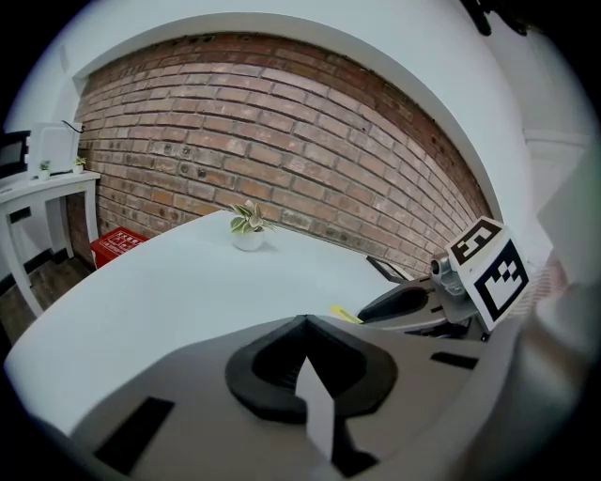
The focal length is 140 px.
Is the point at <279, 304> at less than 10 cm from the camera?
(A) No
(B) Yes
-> (A) No
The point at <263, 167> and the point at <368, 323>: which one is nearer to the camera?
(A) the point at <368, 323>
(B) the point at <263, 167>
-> (A) the point at <368, 323>
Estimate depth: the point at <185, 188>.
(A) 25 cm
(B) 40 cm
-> (B) 40 cm
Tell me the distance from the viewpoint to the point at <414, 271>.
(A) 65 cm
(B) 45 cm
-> (A) 65 cm
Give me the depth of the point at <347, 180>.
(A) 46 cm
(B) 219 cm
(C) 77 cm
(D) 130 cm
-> (A) 46 cm
